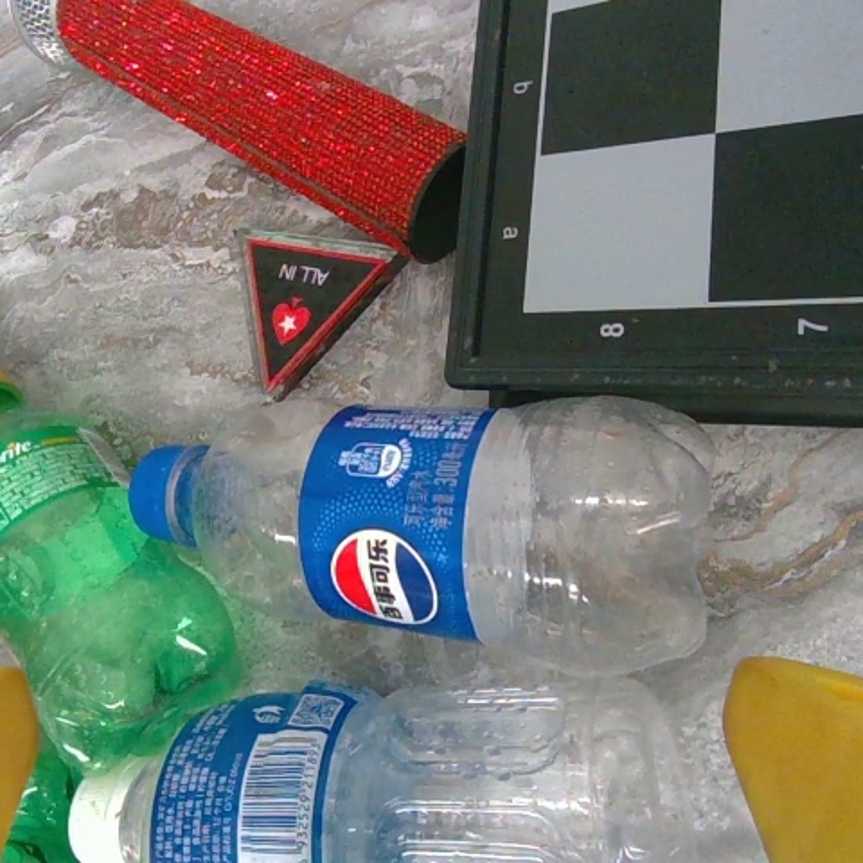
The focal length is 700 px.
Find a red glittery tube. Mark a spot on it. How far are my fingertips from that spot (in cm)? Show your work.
Where the fingertips would meet: pixel (382, 698), depth: about 9.3 cm
Red glittery tube: pixel (346, 144), depth: about 20.5 cm
Forward = object depth - fingertip depth = 20.5 - 9.3 = 11.2 cm
Right of the fingertips: about -0.9 cm
Down from the fingertips: about -12.0 cm
Straight-line distance = sqrt(forward^2 + right^2 + down^2) = sqrt(11.2^2 + (-0.9)^2 + (-12.0)^2) = 16.4 cm
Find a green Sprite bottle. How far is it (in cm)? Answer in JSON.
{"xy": [117, 633], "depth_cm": 19.2}
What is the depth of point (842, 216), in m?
0.143
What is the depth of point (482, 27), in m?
0.185
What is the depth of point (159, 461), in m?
0.209
